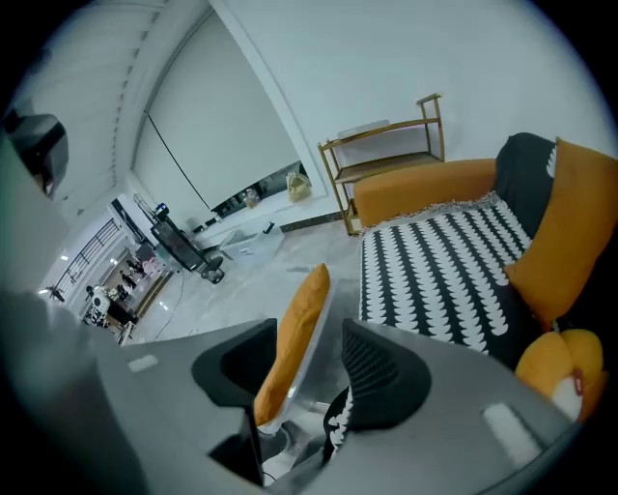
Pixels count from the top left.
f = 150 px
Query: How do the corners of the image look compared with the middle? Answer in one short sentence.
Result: The corners are black, while the middle is bright and clear enough to see the room.
Query: how far away is point [351, 114] from the camera in this shot
Result: Approximately 0.78 meters.
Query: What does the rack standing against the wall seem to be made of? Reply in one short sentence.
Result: It seems to be made of wood or bamboo.
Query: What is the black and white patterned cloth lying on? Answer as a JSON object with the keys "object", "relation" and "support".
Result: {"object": "black and white patterned cloth", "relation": "on", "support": "orange sofa"}
Query: Are the camera and the orange pillow at [294, 334] less than 0.17 meters apart? (Y/N)
Result: N
